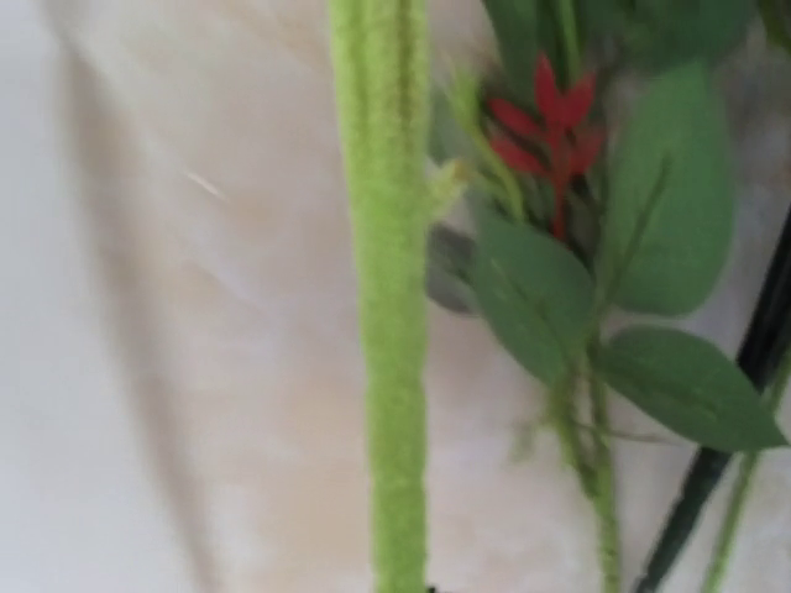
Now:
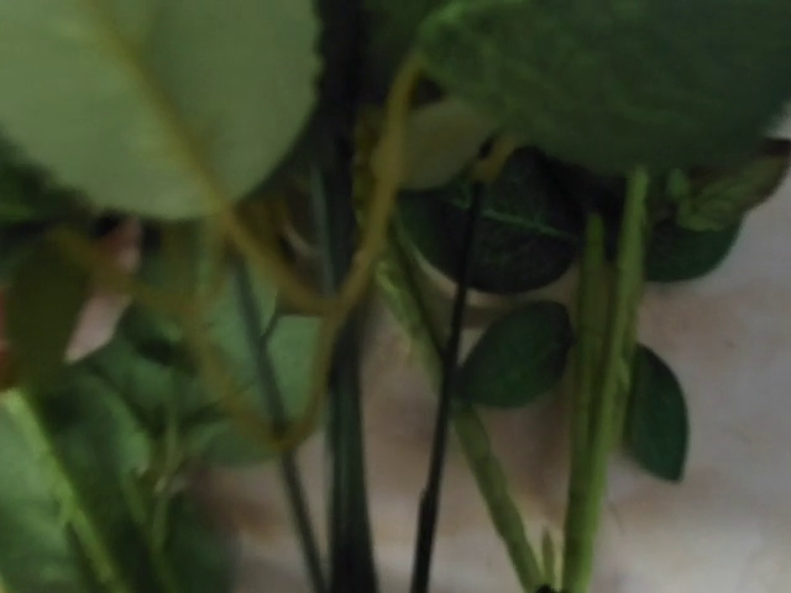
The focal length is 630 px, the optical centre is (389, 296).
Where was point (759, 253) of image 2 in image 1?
out of view
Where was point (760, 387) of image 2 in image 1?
out of view
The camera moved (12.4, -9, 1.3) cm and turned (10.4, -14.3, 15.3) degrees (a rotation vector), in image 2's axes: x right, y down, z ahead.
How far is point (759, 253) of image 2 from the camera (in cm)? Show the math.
Match in image 1: out of view, so can't triangulate
Depth by eye ~ 13.3 cm
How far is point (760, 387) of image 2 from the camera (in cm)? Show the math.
Match in image 1: out of view, so can't triangulate
Depth by eye ~ 13.0 cm
